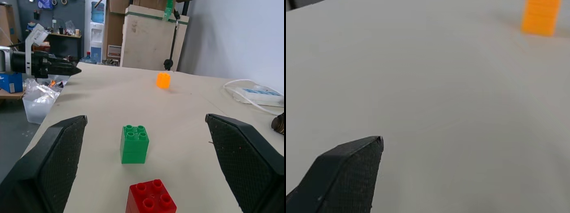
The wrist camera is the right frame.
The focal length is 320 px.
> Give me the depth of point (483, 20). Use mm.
341mm
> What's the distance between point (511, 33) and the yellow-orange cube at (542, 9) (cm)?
3.6cm
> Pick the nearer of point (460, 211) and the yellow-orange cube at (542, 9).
point (460, 211)
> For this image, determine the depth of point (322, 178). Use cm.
7.0cm
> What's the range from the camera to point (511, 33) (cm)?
31.4cm
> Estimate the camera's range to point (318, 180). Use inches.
2.8in
